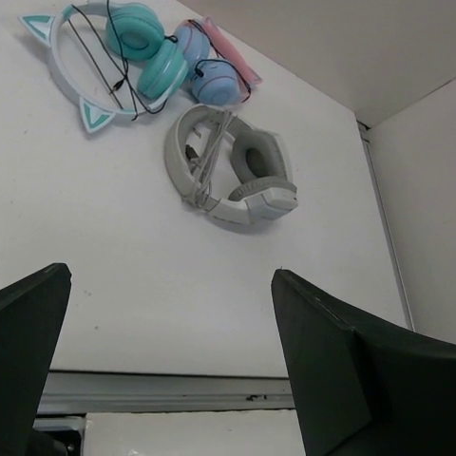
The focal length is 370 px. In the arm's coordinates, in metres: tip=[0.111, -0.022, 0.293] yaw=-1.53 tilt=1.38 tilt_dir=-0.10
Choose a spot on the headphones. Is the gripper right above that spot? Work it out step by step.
Headphones: at (265, 195)
Going straight down, the gripper lands at: (15, 353)
Gap right in the image ~ 0.277 m
Gap up in the image ~ 0.230 m
Image right, in the arm's axes = (cos(yaw), sin(yaw)) = (cos(-1.53), sin(-1.53)) = (0.041, -0.999)
Image up, in the arm's axes = (-sin(yaw), cos(yaw)) = (0.999, 0.041)
Move = gap right * image right + gap up * image up = 0.277 * (0.041, -0.999) + 0.230 * (0.999, 0.041) = (0.241, -0.267) m
New position = tip + move = (0.111, -0.022) + (0.241, -0.267) = (0.352, -0.289) m
Distance to move = sqrt(0.241**2 + (-0.267)**2) = 0.360 m
Lined up (within 0.02 m)? 0.360 >= 0.02, so no
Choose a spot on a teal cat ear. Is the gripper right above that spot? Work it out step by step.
Teal cat ear: at (94, 116)
Going straight down, the gripper lands at: (15, 353)
Gap right in the image ~ 0.036 m
Gap up in the image ~ 0.303 m
Image right, in the arm's axes = (cos(yaw), sin(yaw)) = (cos(-1.53), sin(-1.53)) = (0.041, -0.999)
Image up, in the arm's axes = (-sin(yaw), cos(yaw)) = (0.999, 0.041)
Move = gap right * image right + gap up * image up = 0.036 * (0.041, -0.999) + 0.303 * (0.999, 0.041) = (0.304, -0.024) m
New position = tip + move = (0.111, -0.022) + (0.304, -0.024) = (0.415, -0.046) m
Distance to move = sqrt(0.304**2 + (-0.024)**2) = 0.305 m
Lined up (within 0.02 m)? 0.305 >= 0.02, so no
